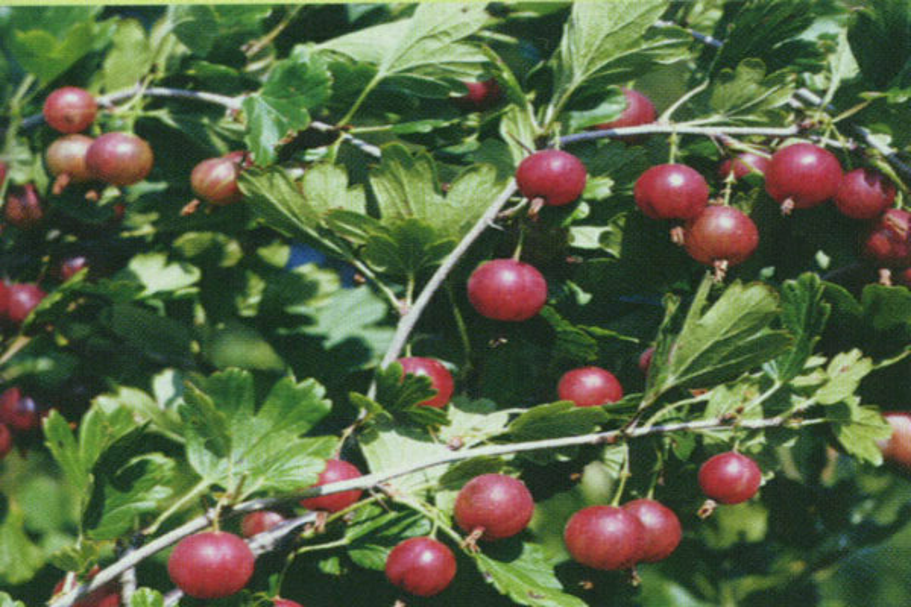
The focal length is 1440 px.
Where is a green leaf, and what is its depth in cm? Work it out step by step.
Pixel: (720, 339)
Opposite edges: (646, 389), (778, 301)
Size in pixels = sqrt((778 - 646)**2 + (389 - 301)**2) = 159 px
True size ~ 3.4 cm
Depth = focal length * true size / size in pixels = 1440 * 3.4 / 159 = 30.8 cm
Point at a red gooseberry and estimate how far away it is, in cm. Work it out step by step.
Pixel: (421, 566)
Opposite edges: (386, 563), (454, 568)
Size in pixels = sqrt((454 - 386)**2 + (568 - 563)**2) = 68 px
True size ~ 1.5 cm
Depth = focal length * true size / size in pixels = 1440 * 1.5 / 68 = 31.8 cm
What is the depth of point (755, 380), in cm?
31.8
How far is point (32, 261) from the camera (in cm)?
39.1
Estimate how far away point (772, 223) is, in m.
0.342
